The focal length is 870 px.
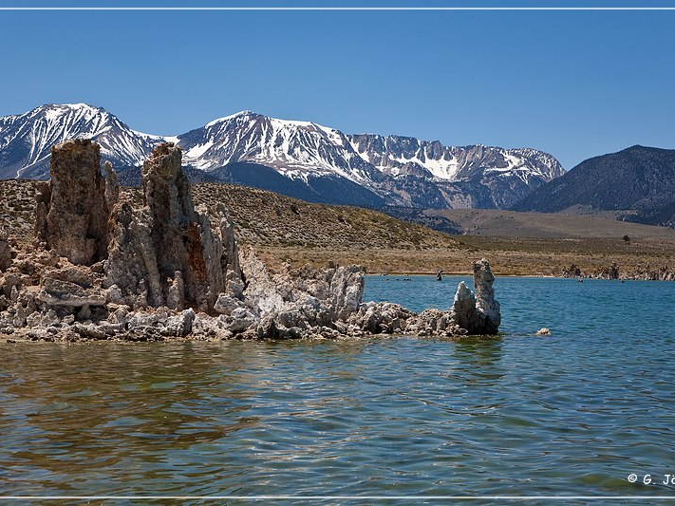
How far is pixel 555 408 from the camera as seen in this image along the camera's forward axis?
16713mm

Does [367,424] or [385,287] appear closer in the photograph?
[367,424]

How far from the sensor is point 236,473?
12.0m

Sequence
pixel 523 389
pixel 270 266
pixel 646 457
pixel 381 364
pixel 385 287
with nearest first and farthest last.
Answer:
pixel 646 457, pixel 523 389, pixel 381 364, pixel 270 266, pixel 385 287

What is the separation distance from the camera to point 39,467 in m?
12.0

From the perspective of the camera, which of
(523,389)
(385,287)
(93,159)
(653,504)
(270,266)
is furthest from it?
(385,287)

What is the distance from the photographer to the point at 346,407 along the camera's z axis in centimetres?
1652

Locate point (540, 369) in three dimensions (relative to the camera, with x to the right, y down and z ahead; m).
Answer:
(5.14, 2.95, 21.91)

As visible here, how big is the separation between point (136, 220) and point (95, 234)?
211cm

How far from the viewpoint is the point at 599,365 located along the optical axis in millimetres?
23058

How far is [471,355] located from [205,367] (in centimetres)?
782

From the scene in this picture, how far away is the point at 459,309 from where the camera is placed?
29432 mm

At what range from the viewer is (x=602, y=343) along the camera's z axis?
29148 mm

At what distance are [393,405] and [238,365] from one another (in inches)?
224

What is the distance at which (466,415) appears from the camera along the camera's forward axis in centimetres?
1598

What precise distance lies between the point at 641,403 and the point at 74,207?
63.1 feet

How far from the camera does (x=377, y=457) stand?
42.2 feet

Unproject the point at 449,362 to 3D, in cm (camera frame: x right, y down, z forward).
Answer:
(297, 289, 2294)

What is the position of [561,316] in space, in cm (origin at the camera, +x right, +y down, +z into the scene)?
(1070, 304, 4141)

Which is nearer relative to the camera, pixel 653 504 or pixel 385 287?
pixel 653 504

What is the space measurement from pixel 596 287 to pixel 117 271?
197ft

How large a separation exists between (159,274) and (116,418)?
13.1 metres
